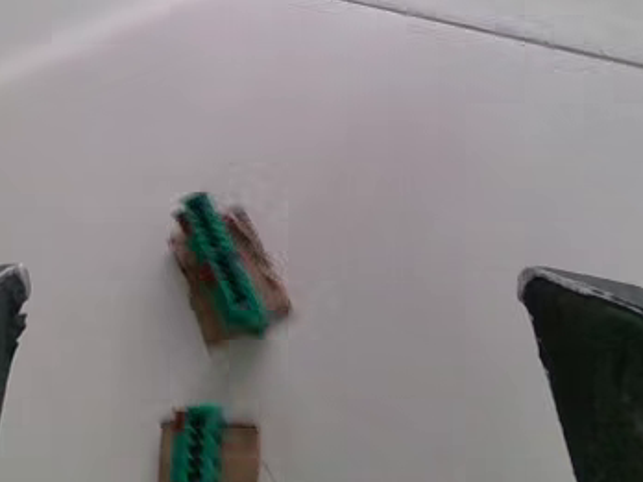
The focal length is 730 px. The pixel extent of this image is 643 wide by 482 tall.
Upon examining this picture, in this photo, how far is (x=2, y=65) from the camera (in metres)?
0.271

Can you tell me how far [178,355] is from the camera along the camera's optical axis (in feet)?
0.674

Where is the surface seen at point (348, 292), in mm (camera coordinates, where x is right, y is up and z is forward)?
(7, -15, 206)

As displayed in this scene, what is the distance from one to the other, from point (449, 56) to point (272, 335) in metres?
0.107

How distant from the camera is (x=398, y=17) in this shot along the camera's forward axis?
250mm

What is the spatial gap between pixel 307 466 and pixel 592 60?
148mm

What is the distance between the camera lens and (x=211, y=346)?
0.673ft

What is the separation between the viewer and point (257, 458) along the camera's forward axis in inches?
7.37

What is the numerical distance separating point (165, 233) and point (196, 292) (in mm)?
24

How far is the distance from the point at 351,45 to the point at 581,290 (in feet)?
0.567

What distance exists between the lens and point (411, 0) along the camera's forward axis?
0.252m

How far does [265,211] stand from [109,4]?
4.68 inches

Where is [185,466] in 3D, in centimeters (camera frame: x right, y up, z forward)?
(-3.4, -5.7, 17.9)

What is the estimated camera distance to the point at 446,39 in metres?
0.242

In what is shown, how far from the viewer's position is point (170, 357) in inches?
8.10

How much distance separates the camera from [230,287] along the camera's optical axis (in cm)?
20.2

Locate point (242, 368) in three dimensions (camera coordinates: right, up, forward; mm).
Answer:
(-22, -36, 201)
